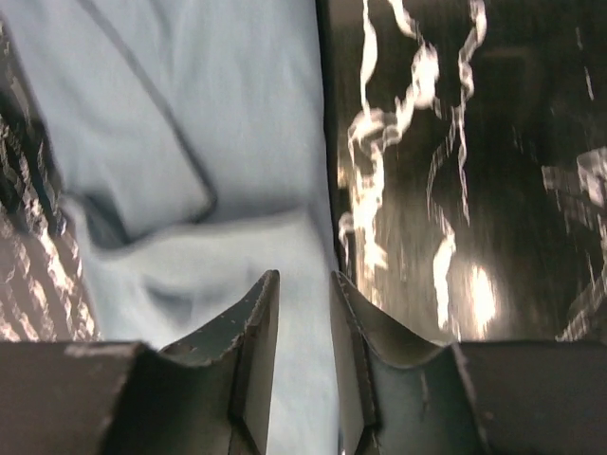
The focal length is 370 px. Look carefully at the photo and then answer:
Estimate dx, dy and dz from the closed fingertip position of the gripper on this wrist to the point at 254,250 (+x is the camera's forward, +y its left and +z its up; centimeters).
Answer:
(8.1, 3.1, 0.8)

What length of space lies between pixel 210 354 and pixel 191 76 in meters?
0.194

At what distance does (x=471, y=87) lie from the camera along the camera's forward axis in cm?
16.3

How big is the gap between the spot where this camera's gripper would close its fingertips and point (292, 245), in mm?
73

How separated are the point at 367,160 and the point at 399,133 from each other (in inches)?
0.85

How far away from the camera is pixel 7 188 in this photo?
0.348 m

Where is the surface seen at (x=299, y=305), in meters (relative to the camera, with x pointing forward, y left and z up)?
(0.233, 0.005, -0.046)

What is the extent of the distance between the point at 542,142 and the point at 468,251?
6.0cm

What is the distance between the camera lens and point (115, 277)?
296 mm

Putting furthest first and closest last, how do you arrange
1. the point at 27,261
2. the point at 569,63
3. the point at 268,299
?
the point at 27,261, the point at 569,63, the point at 268,299

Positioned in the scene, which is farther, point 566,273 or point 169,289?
point 169,289

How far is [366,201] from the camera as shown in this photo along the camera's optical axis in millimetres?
202

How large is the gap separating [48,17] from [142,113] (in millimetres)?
97

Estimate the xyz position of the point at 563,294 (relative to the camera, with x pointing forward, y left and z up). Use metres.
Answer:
(0.177, -0.123, -0.030)

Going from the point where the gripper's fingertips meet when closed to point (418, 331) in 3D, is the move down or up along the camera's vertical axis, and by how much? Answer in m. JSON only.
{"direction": "down", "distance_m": 0.039}

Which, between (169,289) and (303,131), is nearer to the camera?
(303,131)

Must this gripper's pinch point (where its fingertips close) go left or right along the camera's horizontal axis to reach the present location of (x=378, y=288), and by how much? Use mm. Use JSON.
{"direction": "right", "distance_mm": 44}

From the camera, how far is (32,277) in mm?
388

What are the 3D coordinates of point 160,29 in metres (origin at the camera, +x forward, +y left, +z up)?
(0.218, 0.087, 0.119)

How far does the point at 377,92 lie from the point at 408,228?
0.071 meters

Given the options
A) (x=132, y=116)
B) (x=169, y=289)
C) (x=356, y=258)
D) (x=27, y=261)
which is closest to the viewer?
(x=356, y=258)

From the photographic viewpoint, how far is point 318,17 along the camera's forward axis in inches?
7.06

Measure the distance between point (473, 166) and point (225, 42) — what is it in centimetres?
14.6

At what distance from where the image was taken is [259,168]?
0.730ft

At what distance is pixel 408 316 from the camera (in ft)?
0.709

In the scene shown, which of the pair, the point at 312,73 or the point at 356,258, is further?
the point at 356,258

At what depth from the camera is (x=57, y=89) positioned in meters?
0.273
